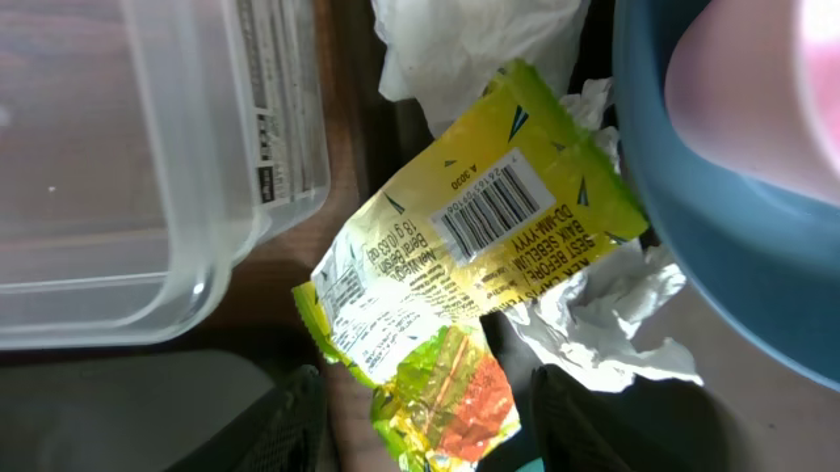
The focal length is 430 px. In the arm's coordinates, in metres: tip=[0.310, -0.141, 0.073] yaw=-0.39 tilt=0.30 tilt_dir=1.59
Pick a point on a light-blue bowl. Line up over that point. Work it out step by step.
Light-blue bowl: pixel (751, 235)
Spot straight below the gripper: (437, 316)
Gap right in the picture ≈ 0.107 m
Gap up in the picture ≈ 0.027 m
Picture right, in the arm's axes = (cos(yaw), sin(yaw)) = (cos(-0.39), sin(-0.39)) = (0.925, -0.380)
Picture up, in the arm's axes = (-sin(yaw), cos(yaw)) = (0.380, 0.925)
Move = gap right × picture right + gap up × picture up = 0.107 × (0.925, -0.380) + 0.027 × (0.380, 0.925) = (0.109, -0.016) m
New position = tip + move = (0.310, -0.141) + (0.109, -0.016) = (0.419, -0.157) m
Distance to move = √(0.109² + (-0.016)²) = 0.110 m
Lined up already (within 0.02 m)? 0.110 ≥ 0.02, so no
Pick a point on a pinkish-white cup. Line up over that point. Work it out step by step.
Pinkish-white cup: pixel (754, 67)
Spot straight below the gripper: (437, 316)
Gap right in the picture ≈ 0.063 m
Gap up in the picture ≈ 0.069 m
Picture right, in the arm's axes = (cos(yaw), sin(yaw)) = (cos(-0.39), sin(-0.39)) = (0.925, -0.380)
Picture up, in the arm's axes = (-sin(yaw), cos(yaw)) = (0.380, 0.925)
Move = gap right × picture right + gap up × picture up = 0.063 × (0.925, -0.380) + 0.069 × (0.380, 0.925) = (0.084, 0.040) m
New position = tip + move = (0.310, -0.141) + (0.084, 0.040) = (0.394, -0.101) m
Distance to move = √(0.084² + 0.040²) = 0.093 m
Lined up already (within 0.02 m)? 0.093 ≥ 0.02, so no
